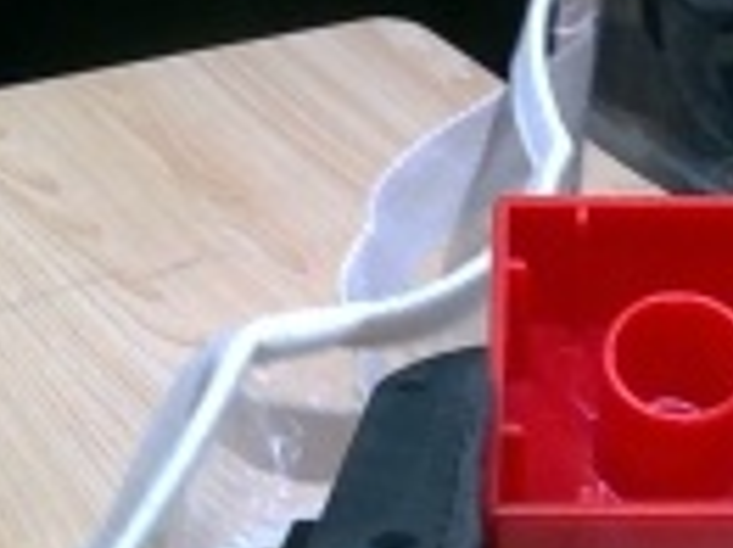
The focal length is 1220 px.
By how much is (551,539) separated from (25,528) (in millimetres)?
323

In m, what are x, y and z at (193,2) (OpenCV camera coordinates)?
(-0.169, -0.275, 1.313)

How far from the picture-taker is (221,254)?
511 millimetres

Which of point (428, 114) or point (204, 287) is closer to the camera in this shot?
point (204, 287)

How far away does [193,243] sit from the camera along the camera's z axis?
0.517 m

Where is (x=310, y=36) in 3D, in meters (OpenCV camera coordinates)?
(-0.026, -0.127, 0.677)

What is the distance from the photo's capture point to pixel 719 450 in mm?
100

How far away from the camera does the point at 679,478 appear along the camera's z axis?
103mm

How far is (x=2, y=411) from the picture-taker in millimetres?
429

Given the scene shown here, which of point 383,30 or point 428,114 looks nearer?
point 428,114

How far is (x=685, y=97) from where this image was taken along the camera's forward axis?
316 mm

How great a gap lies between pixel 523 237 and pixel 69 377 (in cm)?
34.3

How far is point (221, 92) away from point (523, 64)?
38.0 centimetres

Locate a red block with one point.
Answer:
[674,394]

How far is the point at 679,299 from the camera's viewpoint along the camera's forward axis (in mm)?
107

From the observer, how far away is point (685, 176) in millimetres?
331

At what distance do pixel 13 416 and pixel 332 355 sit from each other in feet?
0.839
